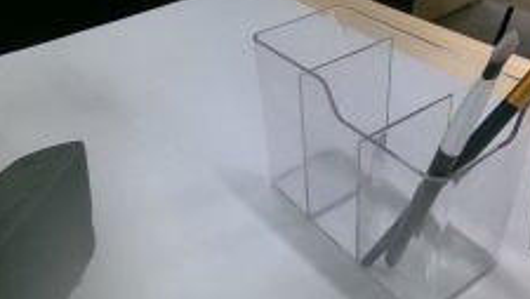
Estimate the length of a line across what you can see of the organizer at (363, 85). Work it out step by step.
Actual span ≈ 13.0 cm
Opposite edges: (265, 117), (509, 210)
Apparent span = sqrt((509 - 265)^2 + (210 - 117)^2) = 261 px
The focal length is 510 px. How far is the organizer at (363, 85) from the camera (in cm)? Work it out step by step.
Depth = focal length * actual span / apparent span = 510 * 13.0 / 261 = 25.4 cm
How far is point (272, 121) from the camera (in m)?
0.283
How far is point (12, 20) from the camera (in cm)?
85.1
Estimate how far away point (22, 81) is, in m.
0.471
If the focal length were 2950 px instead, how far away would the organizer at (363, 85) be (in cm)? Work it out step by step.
Depth = focal length * actual span / apparent span = 2950 * 13.0 / 261 = 146.9 cm
